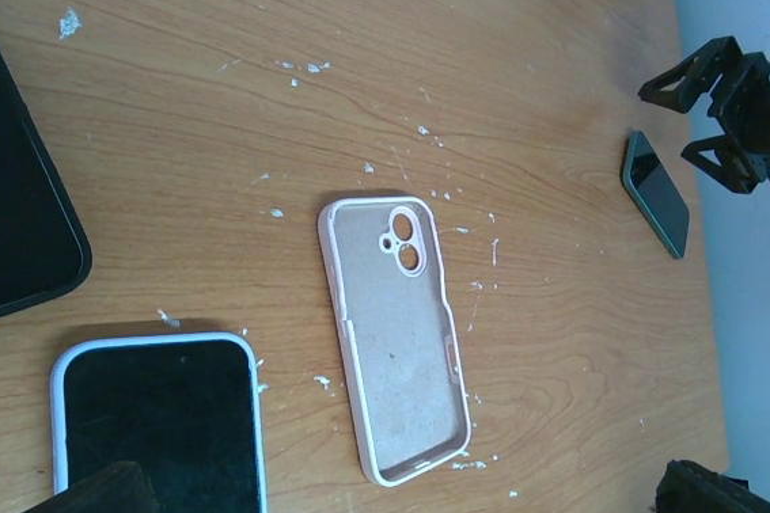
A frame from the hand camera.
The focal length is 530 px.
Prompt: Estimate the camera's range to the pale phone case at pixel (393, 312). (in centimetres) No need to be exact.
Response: Looks like 30 cm.

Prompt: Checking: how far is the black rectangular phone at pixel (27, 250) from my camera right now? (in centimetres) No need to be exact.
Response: Roughly 18 cm from the viewpoint.

